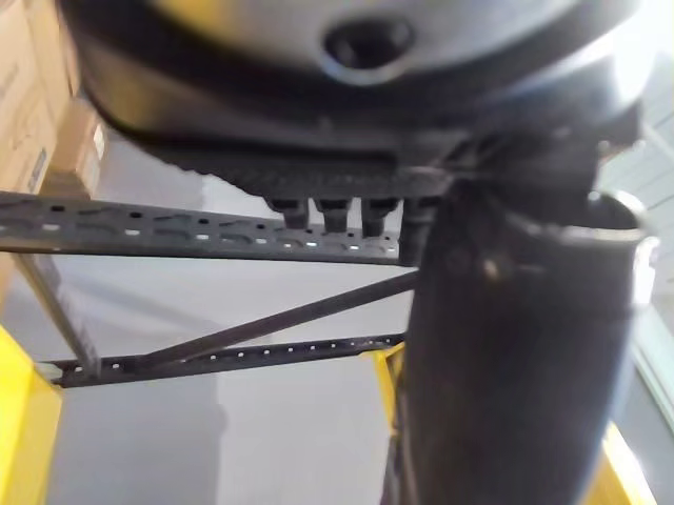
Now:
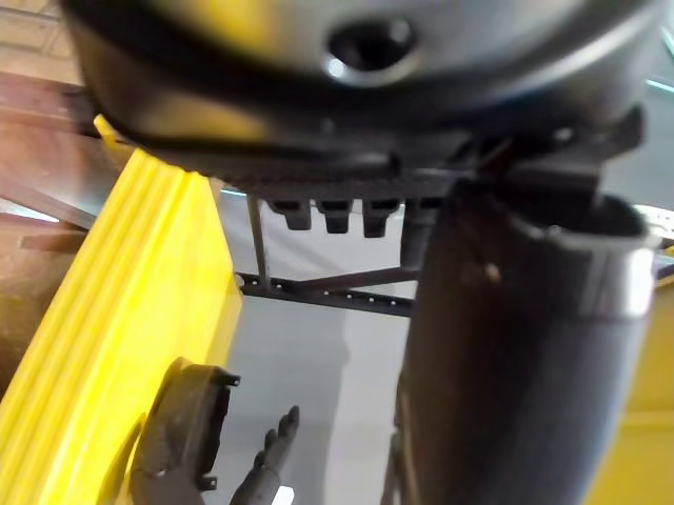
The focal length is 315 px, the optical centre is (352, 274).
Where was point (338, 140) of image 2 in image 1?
on the gripper
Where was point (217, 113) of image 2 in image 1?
moved
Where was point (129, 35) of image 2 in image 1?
on the gripper
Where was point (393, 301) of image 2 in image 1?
[267, 350]
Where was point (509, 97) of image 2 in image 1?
on the gripper
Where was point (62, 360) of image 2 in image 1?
out of view
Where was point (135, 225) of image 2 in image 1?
out of view
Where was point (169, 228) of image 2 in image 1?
out of view
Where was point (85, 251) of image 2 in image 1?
out of view
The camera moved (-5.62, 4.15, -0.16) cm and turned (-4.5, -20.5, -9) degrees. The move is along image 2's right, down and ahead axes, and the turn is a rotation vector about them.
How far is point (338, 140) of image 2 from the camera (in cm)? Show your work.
Match in image 1: it moves with the camera, so can't triangulate
Depth by eye ≈ 4.9 cm
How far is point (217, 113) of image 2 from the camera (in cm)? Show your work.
Match in image 1: it moved, so can't triangulate
Depth by eye ≈ 4.5 cm
